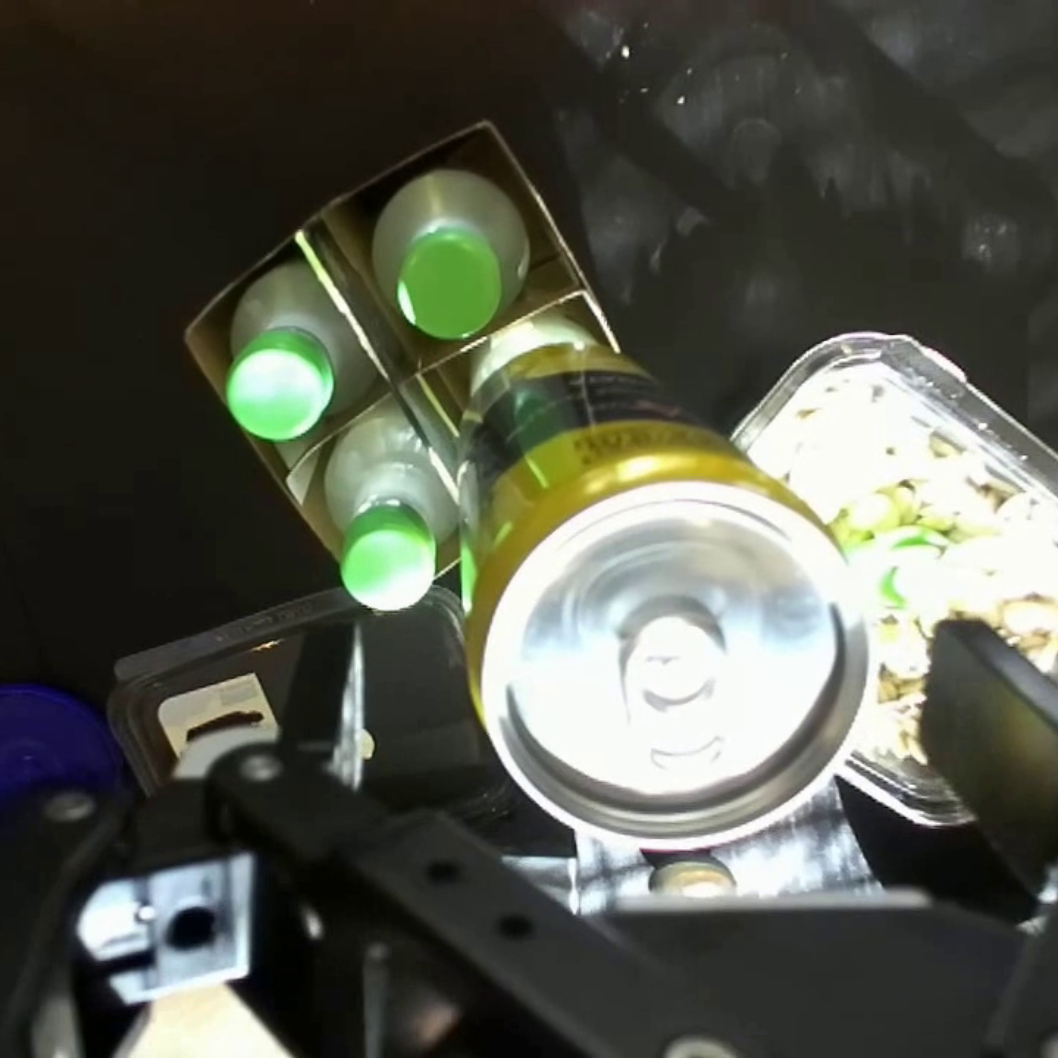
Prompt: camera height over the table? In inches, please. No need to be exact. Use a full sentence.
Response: The lens's height over the table is 17 inches.

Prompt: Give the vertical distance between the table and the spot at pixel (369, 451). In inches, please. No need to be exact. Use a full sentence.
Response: Measured up from the table, the spot at pixel (369, 451) is at 5 inches.

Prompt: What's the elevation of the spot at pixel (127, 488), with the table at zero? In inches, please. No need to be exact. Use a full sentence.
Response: The spot at pixel (127, 488) is 0 inches above the table.

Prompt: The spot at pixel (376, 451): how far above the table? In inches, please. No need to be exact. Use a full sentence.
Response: Relative to the table, the height of the spot at pixel (376, 451) is 5 inches.

